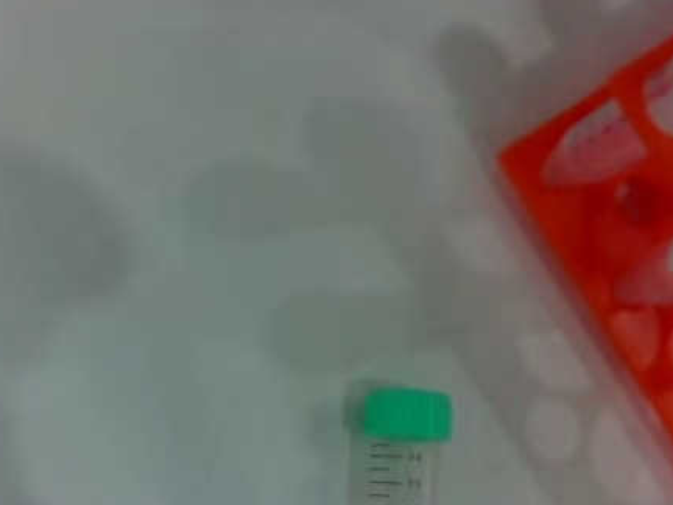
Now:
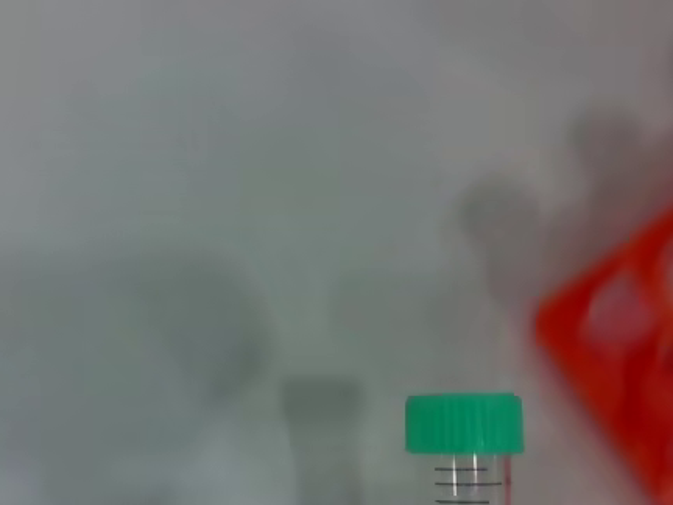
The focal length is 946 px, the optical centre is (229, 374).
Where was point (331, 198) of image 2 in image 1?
[314, 18]
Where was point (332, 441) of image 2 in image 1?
[307, 263]
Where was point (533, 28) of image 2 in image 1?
out of view
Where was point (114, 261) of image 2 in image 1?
[93, 59]
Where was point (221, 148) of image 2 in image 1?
out of view
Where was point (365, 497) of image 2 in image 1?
[336, 319]
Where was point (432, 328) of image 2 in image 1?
[406, 158]
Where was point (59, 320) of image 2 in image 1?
[35, 116]
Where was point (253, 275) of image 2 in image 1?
[234, 88]
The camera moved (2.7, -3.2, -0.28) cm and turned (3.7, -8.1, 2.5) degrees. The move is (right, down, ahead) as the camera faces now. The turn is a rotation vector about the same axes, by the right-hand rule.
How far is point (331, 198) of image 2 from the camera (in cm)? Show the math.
Same point in image 1: (314, 18)
Lens distortion: small
With the camera's turn undone = (314, 18) rotated by (-3.7, 8.1, -2.5) degrees = (434, 73)
Disparity in y = 73 - 198 = -125 px
Pixels from centre = 73 - 374 = -301 px
Depth = (focal length * move down - pixels from centre * move ahead) / disparity = (946 * (-3.2) - (-301) * (-0.28)) / (-125) = (-3027.2 - 84.28) / (-125) = -3111.48 / (-125) = 24.9 cm
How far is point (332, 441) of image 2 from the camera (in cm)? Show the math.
Same point in image 1: (307, 263)
Lens distortion: small
With the camera's turn undone = (307, 263) rotated by (-3.7, 8.1, -2.5) degrees = (440, 317)
Disparity in y = 317 - 441 = -124 px
Pixels from centre = 317 - 374 = -57 px
Depth = (focal length * move down - pixels from centre * move ahead) / disparity = (946 * (-3.2) - (-57) * (-0.28)) / (-124) = (-3027.2 - 15.96) / (-124) = -3043.16 / (-124) = 24.5 cm
